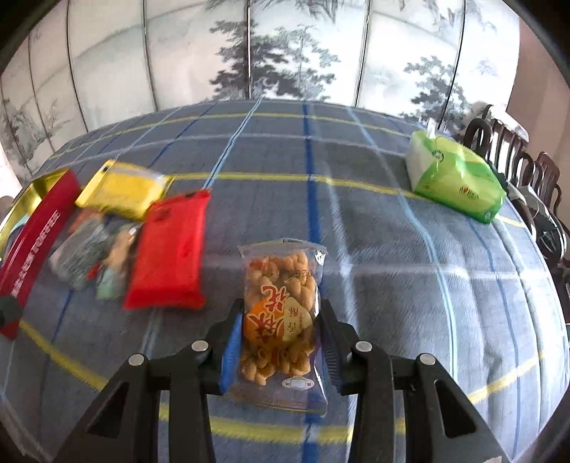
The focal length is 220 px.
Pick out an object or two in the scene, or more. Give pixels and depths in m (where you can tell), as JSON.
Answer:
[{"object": "painted folding screen", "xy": [285, 50]}, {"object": "green tissue pack", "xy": [456, 178], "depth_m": 0.176}]

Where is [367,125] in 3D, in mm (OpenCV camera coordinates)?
(167, -233, 351)

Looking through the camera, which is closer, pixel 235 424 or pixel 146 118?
pixel 235 424

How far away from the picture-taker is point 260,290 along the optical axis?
11.0cm

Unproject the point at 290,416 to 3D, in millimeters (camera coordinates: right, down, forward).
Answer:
(5, 91, 91)

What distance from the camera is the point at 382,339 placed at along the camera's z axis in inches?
4.60

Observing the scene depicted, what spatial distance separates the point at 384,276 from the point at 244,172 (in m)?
0.171

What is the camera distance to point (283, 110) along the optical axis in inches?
14.69

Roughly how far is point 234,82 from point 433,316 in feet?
3.310

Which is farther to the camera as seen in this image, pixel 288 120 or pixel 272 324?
pixel 288 120

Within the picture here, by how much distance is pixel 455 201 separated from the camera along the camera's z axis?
0.633 feet

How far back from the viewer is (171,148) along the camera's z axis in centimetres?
26.9

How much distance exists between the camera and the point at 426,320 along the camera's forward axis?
12.3 cm

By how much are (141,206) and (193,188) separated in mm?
57

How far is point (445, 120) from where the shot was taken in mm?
769

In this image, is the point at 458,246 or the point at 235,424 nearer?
the point at 235,424

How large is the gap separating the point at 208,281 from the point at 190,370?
3.34 inches

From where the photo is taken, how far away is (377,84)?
731 mm
